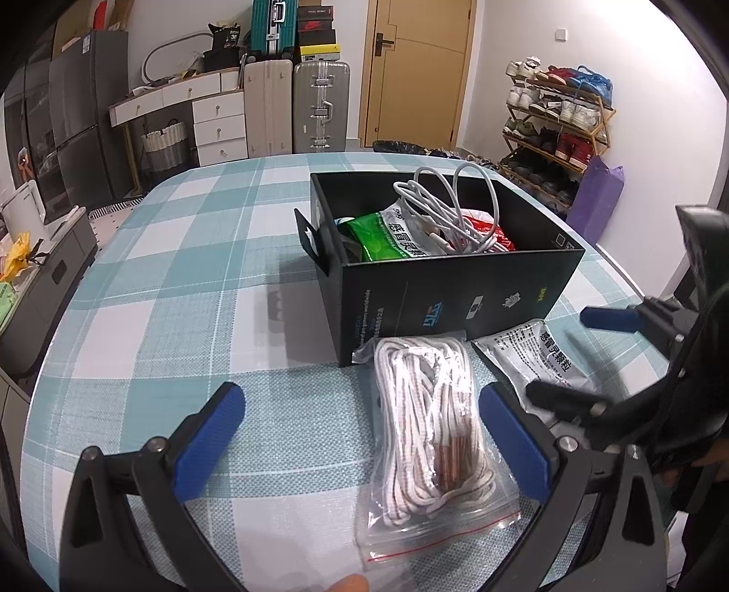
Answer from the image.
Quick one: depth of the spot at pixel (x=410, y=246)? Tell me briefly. Its depth is about 18.3 cm.
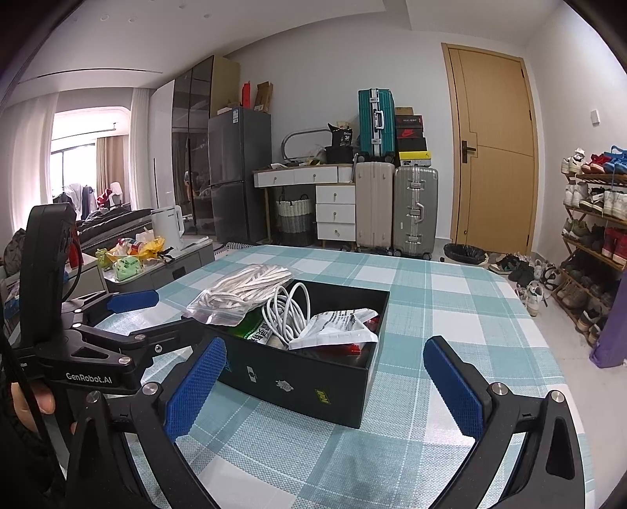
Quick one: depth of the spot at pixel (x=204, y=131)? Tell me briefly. Its depth is about 217.9 cm.
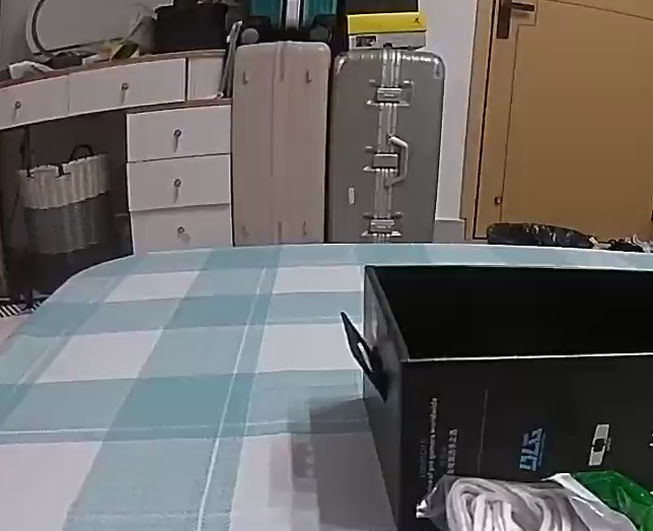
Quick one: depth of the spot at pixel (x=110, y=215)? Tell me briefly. Its depth is about 209.2 cm.
